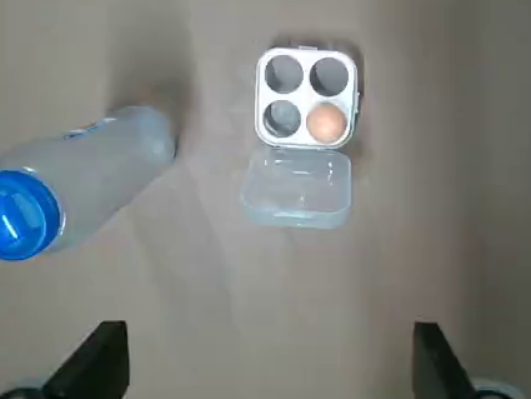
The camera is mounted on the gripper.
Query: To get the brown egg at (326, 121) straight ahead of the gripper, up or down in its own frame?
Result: Up.
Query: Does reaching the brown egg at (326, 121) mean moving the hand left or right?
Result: Right.
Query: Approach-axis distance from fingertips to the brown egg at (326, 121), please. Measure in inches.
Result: Roughly 13.8 inches.
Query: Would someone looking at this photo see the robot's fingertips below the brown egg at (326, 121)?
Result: Yes.
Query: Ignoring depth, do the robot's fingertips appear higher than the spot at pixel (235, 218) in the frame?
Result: No.
